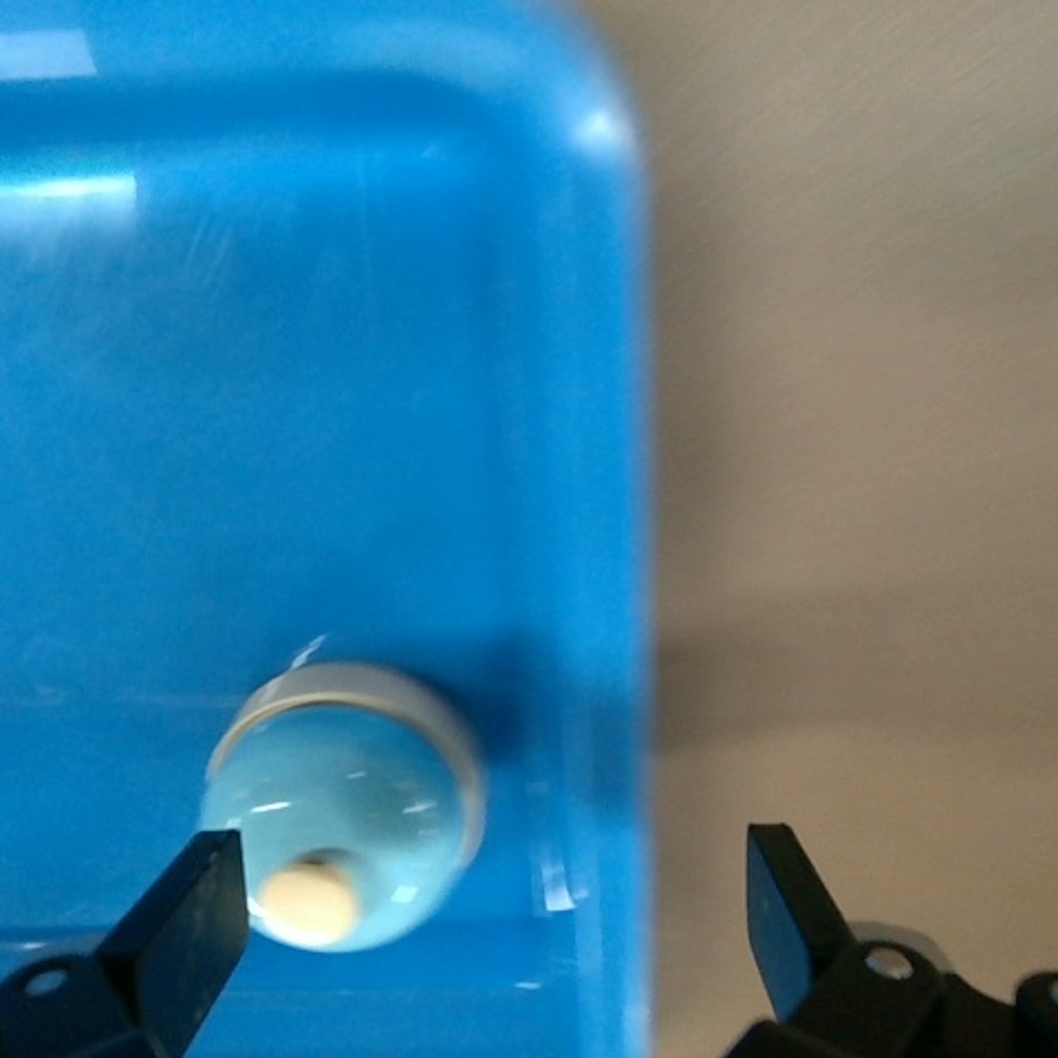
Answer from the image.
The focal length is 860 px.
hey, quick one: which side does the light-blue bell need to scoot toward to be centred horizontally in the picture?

Right.

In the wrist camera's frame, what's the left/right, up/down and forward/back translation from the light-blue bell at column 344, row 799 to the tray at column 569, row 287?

Right: 1.8 inches, up: 3.7 inches, back: 1.4 inches.

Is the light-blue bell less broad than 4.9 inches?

Yep.

